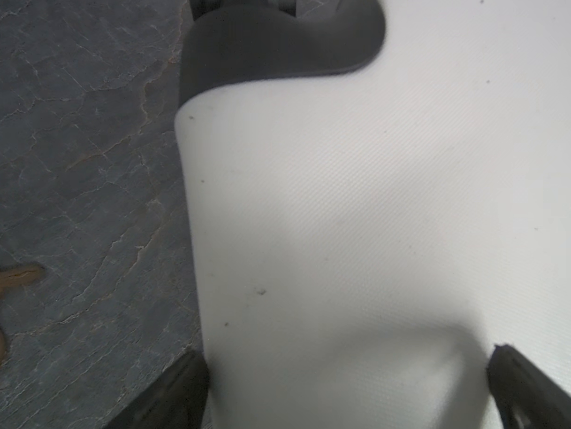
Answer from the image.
In this image, is the spot at (44, 261) over 10 cm away from the camera? Write 1 for yes and 0 for no. Answer: 1
What is the depth value of the spot at (7, 205)? Answer: 30.2 cm or so.
Find the distance between the spot at (153, 298) and the camera. Answer: I'd estimate 29.4 cm.
Let me know the depth of the spot at (516, 316). Answer: Somewhere near 9.0 cm.
Checking: how far is the spot at (463, 283) from my camera right now? Answer: About 9.3 cm from the camera.
Estimate how far from the lens the spot at (430, 65) is. Answer: The depth is 10.4 cm.
